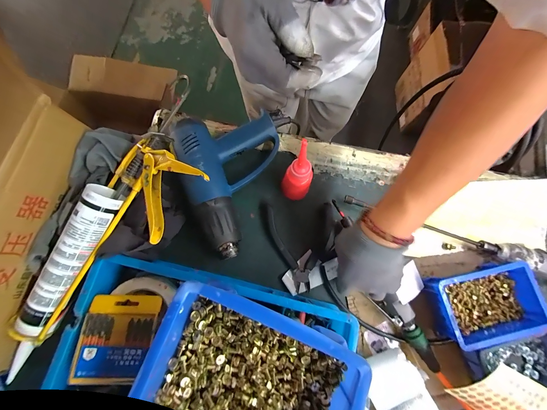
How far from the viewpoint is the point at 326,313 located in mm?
309

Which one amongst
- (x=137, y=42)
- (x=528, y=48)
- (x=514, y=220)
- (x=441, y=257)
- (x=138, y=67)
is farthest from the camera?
(x=137, y=42)

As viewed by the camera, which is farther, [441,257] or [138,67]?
[138,67]

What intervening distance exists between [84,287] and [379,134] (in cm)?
156.6

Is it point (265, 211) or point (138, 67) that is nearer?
point (265, 211)

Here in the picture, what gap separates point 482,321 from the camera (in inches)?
14.24

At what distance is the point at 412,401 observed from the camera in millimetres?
335

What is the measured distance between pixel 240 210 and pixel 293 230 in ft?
0.339

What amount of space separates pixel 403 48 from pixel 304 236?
1.641m

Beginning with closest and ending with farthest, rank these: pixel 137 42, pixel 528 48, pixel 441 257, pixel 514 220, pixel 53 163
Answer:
pixel 528 48 → pixel 53 163 → pixel 441 257 → pixel 514 220 → pixel 137 42

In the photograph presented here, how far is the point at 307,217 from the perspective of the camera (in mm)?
425

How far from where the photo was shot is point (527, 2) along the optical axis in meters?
0.188

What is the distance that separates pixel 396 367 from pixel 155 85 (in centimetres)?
135.9

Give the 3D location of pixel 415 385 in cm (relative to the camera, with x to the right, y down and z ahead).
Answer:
(20.7, 26.3, 33.8)

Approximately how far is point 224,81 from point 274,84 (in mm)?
1322

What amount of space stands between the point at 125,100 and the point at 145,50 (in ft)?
1.104

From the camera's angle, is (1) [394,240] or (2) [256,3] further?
(1) [394,240]

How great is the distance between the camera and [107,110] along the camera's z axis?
1.169m

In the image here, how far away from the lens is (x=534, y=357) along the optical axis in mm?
365

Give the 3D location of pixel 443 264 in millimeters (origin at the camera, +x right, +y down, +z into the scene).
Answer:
(301, 105, 412)

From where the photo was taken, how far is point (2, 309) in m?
0.307

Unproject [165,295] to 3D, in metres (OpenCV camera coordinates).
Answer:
(-0.157, 0.131, 0.337)

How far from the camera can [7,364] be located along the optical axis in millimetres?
335
